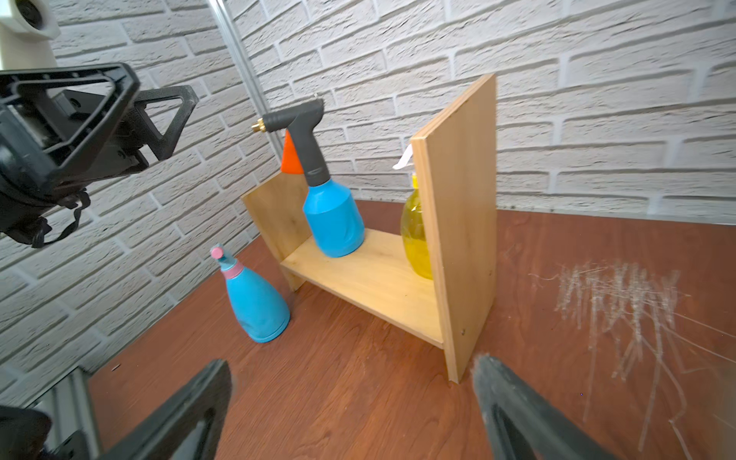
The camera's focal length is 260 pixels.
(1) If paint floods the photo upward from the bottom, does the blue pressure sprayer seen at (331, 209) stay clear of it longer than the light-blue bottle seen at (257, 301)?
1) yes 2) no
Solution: 1
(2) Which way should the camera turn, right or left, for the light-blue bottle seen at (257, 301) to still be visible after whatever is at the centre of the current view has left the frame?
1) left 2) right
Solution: 1
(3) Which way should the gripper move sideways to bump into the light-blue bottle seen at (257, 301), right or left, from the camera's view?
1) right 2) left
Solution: 2
